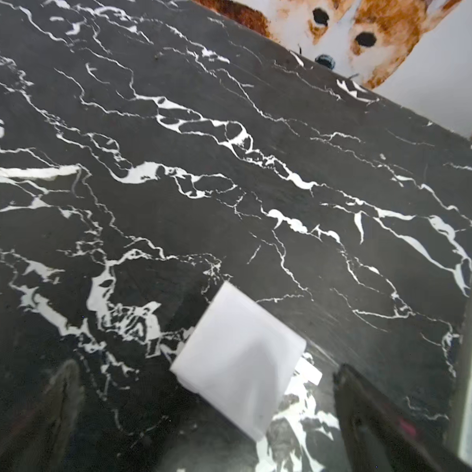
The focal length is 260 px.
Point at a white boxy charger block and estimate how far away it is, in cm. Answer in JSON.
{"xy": [234, 364], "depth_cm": 12.3}
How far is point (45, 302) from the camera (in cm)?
15.4
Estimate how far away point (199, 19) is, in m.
0.251
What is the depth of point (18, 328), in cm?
14.8
